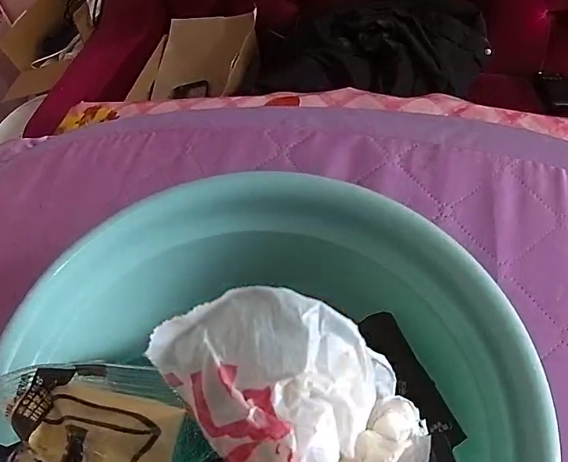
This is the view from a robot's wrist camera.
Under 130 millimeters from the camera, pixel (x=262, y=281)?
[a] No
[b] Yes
a

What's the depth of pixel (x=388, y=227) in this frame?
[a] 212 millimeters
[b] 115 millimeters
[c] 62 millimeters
a

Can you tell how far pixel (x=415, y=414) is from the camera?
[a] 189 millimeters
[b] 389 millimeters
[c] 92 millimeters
c

